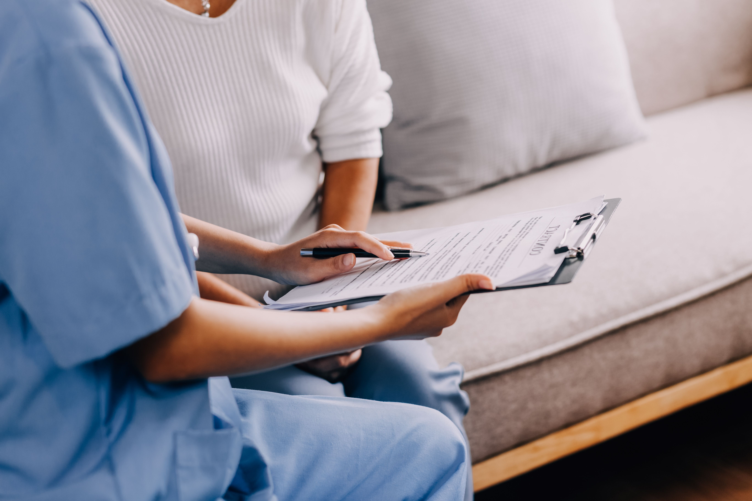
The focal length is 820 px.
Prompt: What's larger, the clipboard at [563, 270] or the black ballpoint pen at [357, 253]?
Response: clipboard

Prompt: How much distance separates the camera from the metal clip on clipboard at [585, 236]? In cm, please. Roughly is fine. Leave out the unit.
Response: 76

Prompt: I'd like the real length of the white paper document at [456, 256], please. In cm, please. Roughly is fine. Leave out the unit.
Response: 35

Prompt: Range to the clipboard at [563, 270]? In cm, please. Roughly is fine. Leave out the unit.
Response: 71

